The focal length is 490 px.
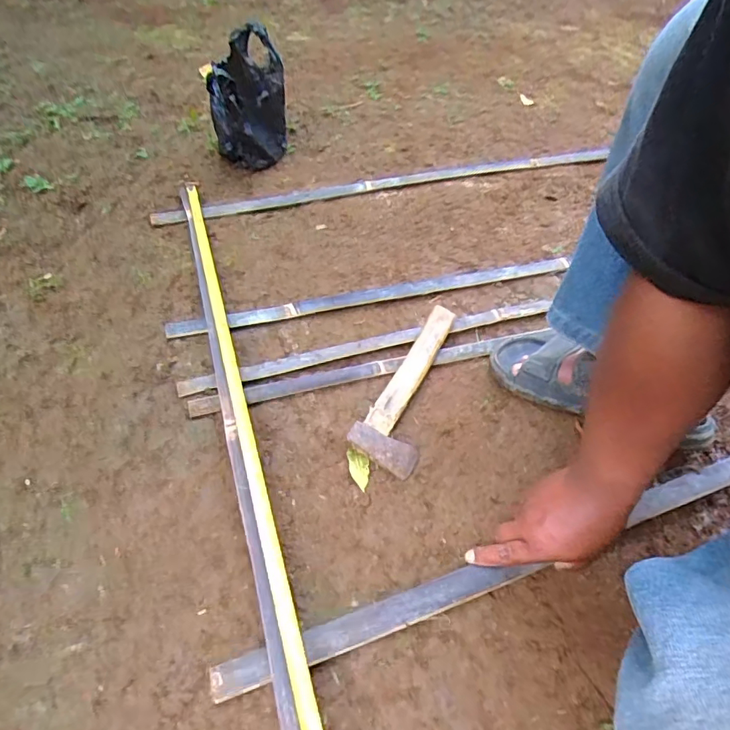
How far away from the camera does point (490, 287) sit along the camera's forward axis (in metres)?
0.843

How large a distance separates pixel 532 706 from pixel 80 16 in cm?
273.9

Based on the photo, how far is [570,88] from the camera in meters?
1.486

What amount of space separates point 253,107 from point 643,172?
0.905 metres

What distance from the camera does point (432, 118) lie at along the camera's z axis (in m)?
1.255

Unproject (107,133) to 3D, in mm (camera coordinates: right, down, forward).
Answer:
(-595, -535, 1141)

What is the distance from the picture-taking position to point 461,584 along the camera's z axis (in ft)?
1.661

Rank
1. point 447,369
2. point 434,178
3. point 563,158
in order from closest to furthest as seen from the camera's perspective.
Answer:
point 447,369 < point 434,178 < point 563,158

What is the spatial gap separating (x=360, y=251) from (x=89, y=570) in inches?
25.13

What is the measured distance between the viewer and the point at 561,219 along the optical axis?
101.4 centimetres

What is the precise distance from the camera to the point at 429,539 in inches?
21.91

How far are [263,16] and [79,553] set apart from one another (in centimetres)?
196.3

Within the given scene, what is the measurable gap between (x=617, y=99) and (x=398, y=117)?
711 mm

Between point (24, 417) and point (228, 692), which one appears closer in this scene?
point (228, 692)

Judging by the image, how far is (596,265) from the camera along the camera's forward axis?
0.559 meters

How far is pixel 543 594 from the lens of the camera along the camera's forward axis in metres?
0.525

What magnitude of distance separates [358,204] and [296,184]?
0.150 m

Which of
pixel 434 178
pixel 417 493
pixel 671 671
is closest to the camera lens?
pixel 671 671

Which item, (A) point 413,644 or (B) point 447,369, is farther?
(B) point 447,369

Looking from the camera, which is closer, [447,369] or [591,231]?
[591,231]

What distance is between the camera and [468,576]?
511 mm

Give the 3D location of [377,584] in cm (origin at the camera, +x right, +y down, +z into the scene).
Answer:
(1.4, 23.2, 51.9)

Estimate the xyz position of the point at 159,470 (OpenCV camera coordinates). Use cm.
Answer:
(-24.7, 12.7, 59.3)
